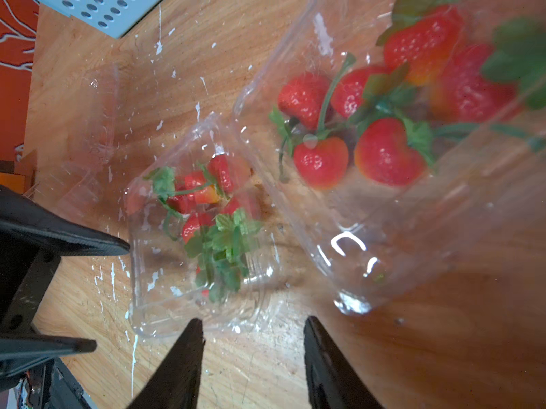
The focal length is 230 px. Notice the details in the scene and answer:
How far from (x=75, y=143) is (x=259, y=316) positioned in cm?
36.6

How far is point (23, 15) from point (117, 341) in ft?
2.67

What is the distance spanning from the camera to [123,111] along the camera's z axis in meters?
0.25

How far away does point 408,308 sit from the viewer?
0.10m

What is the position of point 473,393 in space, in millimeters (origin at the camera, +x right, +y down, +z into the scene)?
(71, 63, 89)

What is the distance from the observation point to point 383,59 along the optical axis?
107mm

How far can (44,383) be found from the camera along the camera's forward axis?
0.958ft

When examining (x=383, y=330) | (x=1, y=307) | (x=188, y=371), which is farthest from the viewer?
(x=1, y=307)

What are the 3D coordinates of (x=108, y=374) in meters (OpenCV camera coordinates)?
(-0.164, 0.157, 0.217)

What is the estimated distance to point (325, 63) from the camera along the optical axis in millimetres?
127

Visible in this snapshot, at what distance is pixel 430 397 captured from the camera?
0.311 feet

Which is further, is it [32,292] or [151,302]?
[151,302]

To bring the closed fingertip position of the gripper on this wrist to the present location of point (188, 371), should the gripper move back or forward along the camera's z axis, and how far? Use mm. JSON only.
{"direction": "back", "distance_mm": 22}

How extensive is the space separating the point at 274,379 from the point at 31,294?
0.16 meters

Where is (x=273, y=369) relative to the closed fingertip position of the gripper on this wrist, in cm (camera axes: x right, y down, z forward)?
(0.7, 3.6, 3.3)

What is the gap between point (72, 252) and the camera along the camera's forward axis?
0.461 ft

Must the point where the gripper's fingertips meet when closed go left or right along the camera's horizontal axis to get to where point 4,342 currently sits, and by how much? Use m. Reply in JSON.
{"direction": "left", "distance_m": 0.120}

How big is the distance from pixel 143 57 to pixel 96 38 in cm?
15.9

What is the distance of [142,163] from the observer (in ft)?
0.71

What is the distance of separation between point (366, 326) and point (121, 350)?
0.22 metres

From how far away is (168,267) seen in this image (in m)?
0.18

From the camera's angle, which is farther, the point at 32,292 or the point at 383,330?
the point at 32,292

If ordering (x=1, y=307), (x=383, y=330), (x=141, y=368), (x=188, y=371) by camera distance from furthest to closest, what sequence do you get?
(x=141, y=368) > (x=1, y=307) > (x=383, y=330) > (x=188, y=371)

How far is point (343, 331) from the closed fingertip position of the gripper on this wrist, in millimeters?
44

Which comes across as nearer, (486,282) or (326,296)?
(486,282)

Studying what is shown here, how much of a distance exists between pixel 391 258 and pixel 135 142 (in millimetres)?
243

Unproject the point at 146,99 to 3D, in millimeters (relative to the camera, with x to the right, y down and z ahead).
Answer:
(-129, -100, 222)
